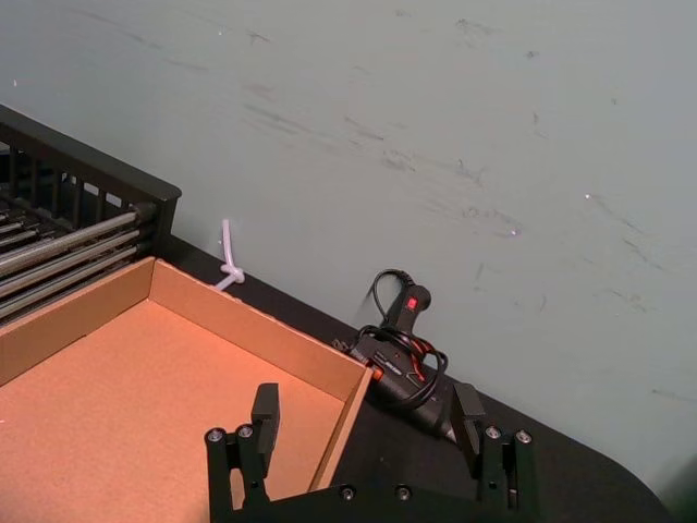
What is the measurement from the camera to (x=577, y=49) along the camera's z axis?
314 mm

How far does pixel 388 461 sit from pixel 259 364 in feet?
0.401

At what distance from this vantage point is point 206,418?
0.281m

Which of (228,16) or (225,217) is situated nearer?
(228,16)

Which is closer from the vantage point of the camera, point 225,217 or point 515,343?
point 515,343

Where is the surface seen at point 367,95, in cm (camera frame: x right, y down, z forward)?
(1.4, -14.8, 36.7)

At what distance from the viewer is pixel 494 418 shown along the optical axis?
0.392 meters

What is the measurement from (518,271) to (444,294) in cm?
6.9

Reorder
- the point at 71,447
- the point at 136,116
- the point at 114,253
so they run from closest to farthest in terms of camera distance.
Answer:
the point at 71,447, the point at 114,253, the point at 136,116

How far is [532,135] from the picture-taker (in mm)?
341

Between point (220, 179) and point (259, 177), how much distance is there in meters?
0.045

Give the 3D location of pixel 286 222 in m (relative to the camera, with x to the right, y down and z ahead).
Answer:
(-0.064, -0.045, 0.428)

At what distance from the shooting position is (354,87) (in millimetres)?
368

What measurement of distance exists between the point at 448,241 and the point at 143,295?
0.873 feet

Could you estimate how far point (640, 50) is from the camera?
0.304 m

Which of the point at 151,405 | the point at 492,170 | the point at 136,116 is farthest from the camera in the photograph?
the point at 136,116

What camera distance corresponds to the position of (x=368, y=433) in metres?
0.321

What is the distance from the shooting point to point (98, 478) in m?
0.225

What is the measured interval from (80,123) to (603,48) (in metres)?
0.508

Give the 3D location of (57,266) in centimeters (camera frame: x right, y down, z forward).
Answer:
(-18.3, -0.1, 26.5)

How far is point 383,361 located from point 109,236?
0.228 m

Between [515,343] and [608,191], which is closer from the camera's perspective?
[608,191]

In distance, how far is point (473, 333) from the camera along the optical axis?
1.343ft
